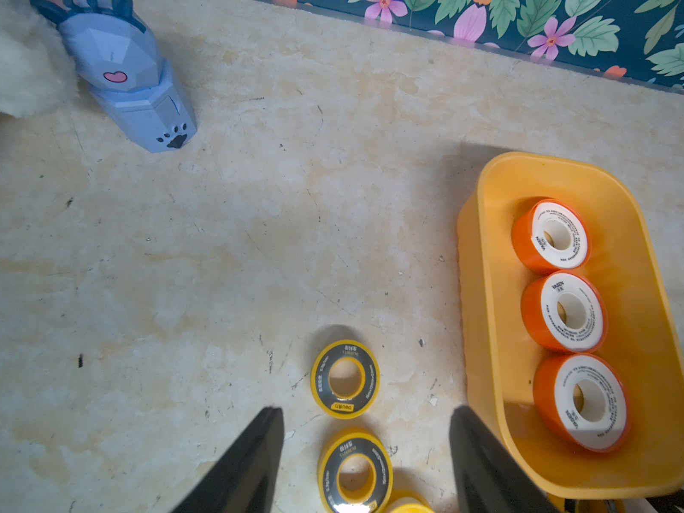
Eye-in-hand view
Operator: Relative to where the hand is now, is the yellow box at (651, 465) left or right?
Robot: With respect to the fingers, the yellow box at (651, 465) is located on the right.
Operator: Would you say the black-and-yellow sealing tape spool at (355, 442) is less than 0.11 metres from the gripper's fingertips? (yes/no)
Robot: no
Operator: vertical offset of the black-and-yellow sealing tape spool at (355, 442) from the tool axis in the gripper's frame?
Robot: In the gripper frame, the vertical correction needed to align with the black-and-yellow sealing tape spool at (355, 442) is 4.8 inches down.
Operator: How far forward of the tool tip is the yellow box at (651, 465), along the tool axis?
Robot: Looking down the gripper's axis, the fingertips are behind the yellow box at (651, 465) by 2.3 inches.
